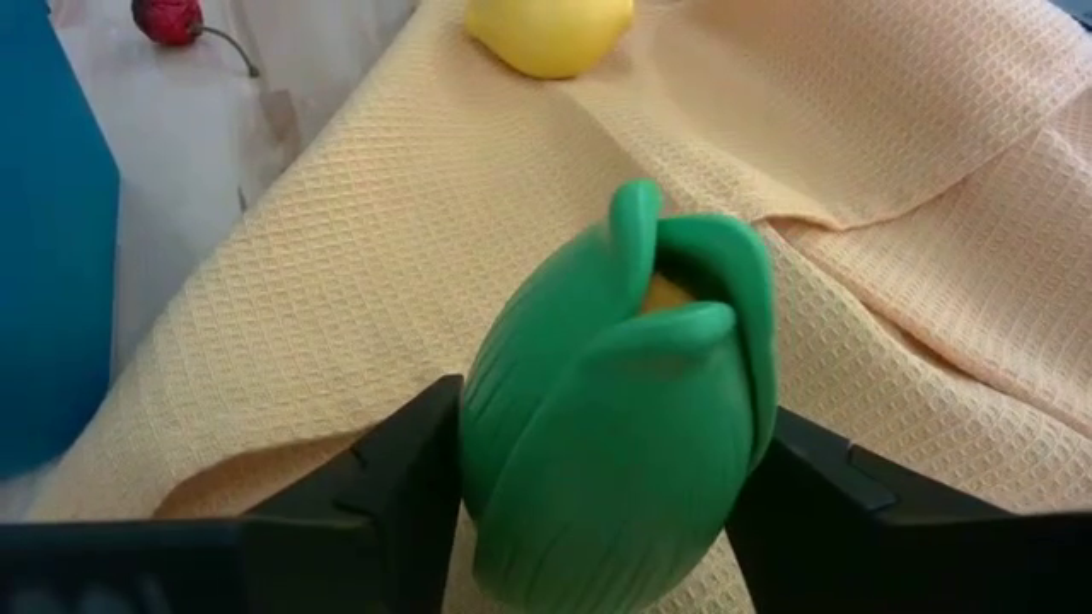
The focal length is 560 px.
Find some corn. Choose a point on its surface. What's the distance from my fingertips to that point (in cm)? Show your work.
Where the fingertips would meet: at (597, 400), depth ≈ 10.9 cm
Corn: at (618, 406), depth ≈ 6.6 cm
Forward = object depth − fingertip depth = 6.6 − 10.9 = -4.3 cm
Right of the fingertips ≈ -0.2 cm
Down from the fingertips ≈ -0.6 cm
Total distance = √(forward² + right² + down²) = √((-4.3)² + (-0.2)² + (-0.6)²) = 4.3 cm
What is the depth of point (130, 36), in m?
0.222
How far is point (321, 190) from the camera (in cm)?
15.7
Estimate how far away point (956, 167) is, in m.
0.177
